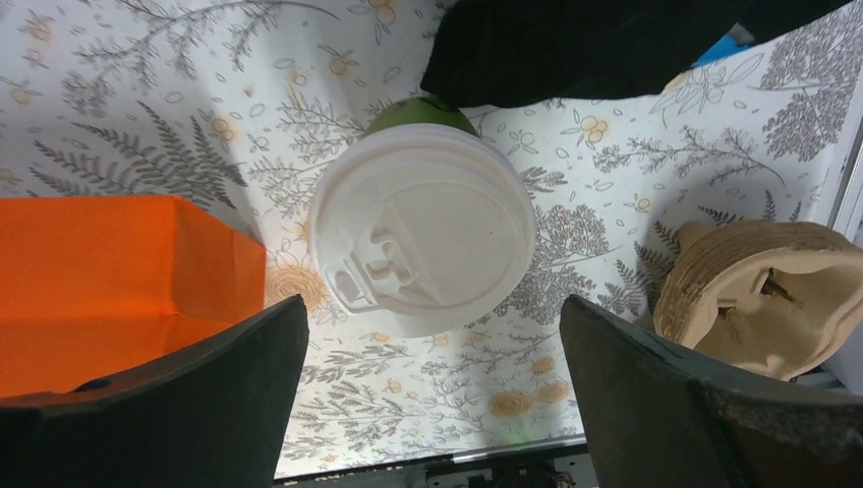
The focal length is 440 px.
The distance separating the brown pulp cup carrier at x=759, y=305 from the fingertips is 271 millimeters.
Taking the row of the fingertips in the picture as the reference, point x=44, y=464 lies below it.
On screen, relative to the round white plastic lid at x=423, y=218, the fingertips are lower.
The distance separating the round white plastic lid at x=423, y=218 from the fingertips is 31 millimeters.
